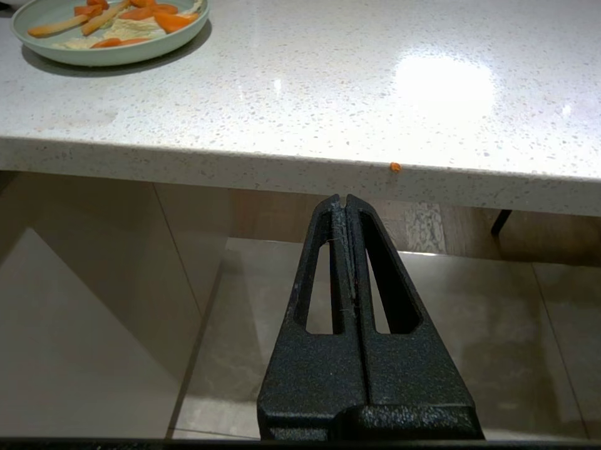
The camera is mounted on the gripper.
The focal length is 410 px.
From where the picture was taken, point 578,300 is about 48 in away.
Along the camera's viewing axis, point 92,330 is 22 in out.
From the camera's viewpoint, the closer of point 467,45 and point 487,263 is point 467,45.
The z-distance from the camera to point 405,59 is 16 in.
The depth of point 11,174 is 16 in.
Measured point to point, point 467,45 and point 578,300 are 44 in apart.
Seen from the camera, point 481,90 lies at a depth of 15 in.
